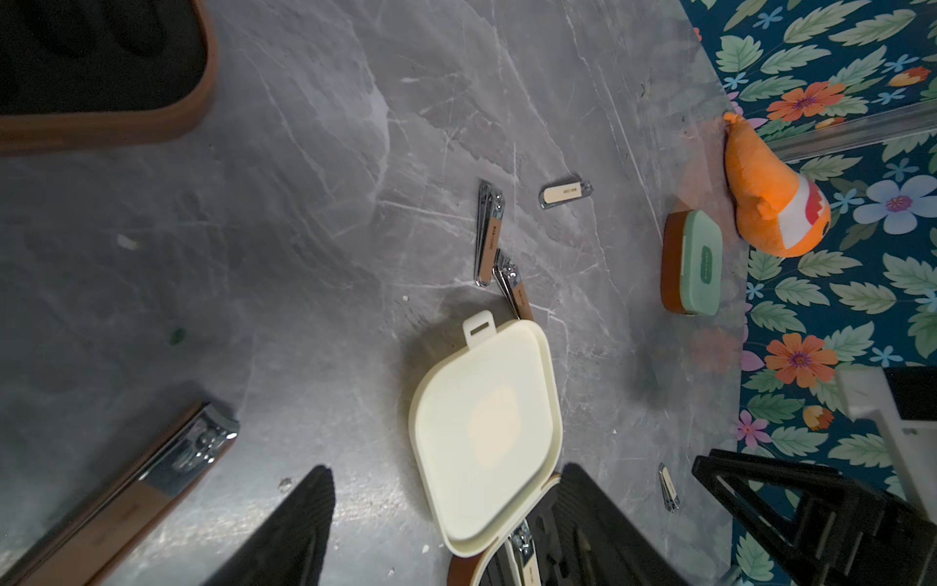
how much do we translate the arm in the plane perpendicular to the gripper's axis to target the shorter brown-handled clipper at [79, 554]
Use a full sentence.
The alignment correction needed for the shorter brown-handled clipper at [79, 554] in the end effector's frame is 11.1 centimetres to the left and 2.0 centimetres down.
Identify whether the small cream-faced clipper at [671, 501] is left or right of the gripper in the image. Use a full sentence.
With respect to the fingers, the small cream-faced clipper at [671, 501] is located on the right.
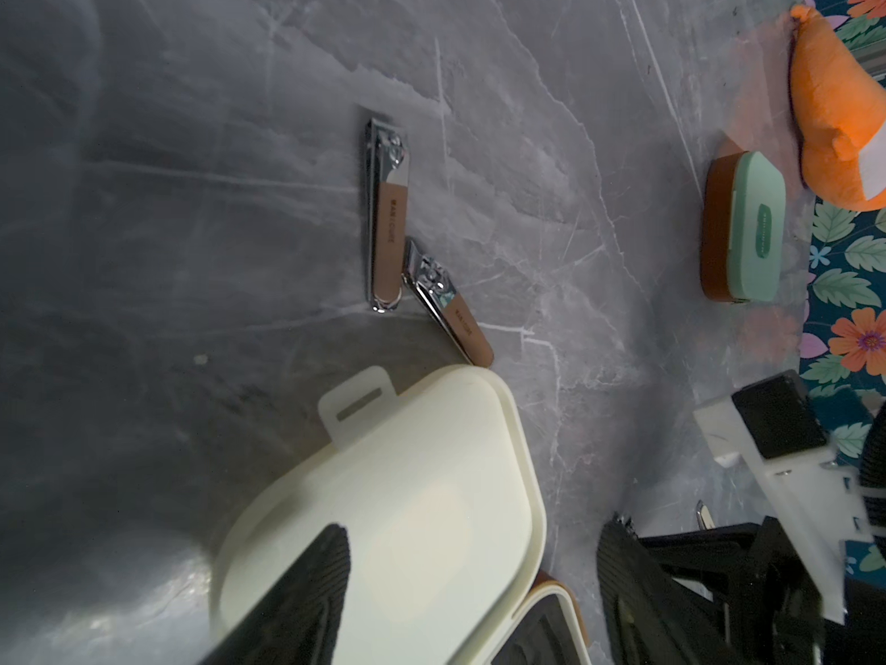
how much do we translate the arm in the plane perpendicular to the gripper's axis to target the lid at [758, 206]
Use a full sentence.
The alignment correction needed for the lid at [758, 206] in the end effector's frame is 22.5 centimetres to the right and 3.1 centimetres up.
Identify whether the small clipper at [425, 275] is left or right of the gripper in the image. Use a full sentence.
With respect to the fingers, the small clipper at [425, 275] is located on the left.
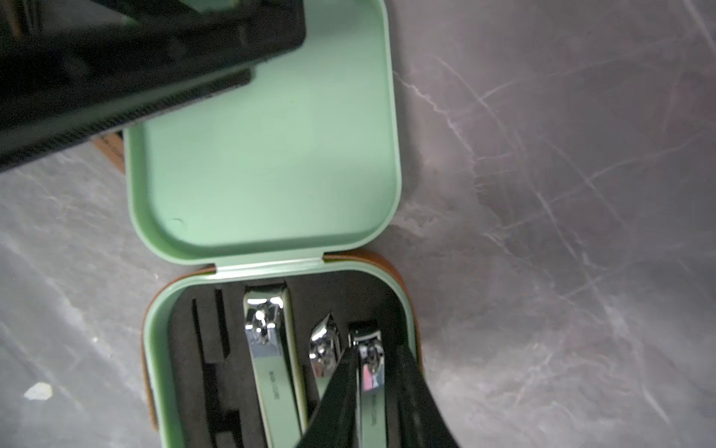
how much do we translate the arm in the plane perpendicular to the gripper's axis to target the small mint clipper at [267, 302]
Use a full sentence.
The alignment correction needed for the small mint clipper at [267, 302] in the end effector's frame is 3.8 centimetres to the left and 1.8 centimetres up.
